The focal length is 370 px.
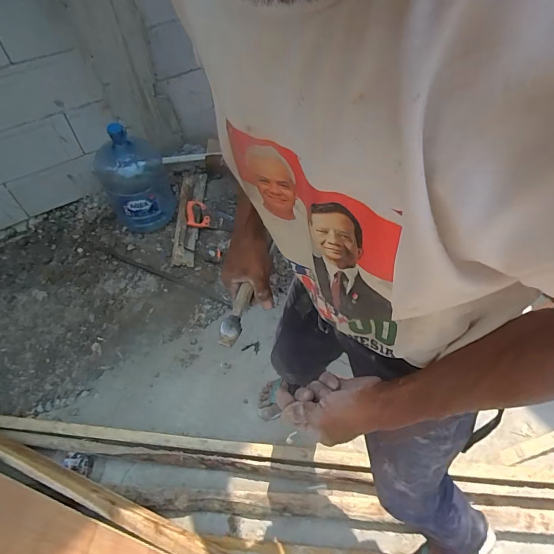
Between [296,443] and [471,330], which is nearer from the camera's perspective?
[471,330]

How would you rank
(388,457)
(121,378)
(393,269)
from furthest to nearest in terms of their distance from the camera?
(121,378)
(388,457)
(393,269)

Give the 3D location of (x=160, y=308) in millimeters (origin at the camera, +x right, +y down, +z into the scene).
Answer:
(-510, 138, 1619)

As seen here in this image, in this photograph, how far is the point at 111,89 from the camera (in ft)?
5.159

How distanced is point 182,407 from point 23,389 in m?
0.676

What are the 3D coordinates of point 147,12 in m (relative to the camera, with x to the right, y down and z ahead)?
(-0.535, -1.090, 1.522)

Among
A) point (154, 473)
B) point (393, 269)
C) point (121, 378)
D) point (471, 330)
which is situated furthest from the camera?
point (121, 378)

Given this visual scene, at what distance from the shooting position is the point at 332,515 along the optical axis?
1.150 meters

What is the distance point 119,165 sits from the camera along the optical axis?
1.521 meters

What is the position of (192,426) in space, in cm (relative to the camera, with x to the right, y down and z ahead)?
(-30.6, 53.8, 133.3)

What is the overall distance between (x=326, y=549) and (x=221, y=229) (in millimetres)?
1297

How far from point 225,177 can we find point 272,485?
58.38 inches

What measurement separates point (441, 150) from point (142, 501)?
1.368 m

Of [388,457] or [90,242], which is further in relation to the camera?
[90,242]

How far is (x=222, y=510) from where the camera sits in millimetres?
1167

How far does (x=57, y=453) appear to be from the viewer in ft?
4.085

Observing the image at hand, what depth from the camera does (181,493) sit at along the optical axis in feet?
3.868

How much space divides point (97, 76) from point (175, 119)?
0.380 metres

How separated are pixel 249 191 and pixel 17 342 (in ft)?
5.336

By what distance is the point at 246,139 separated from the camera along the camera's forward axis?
0.302 m

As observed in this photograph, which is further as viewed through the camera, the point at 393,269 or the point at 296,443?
the point at 296,443

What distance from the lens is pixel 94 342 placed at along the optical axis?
1.541 m

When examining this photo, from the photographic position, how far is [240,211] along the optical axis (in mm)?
587
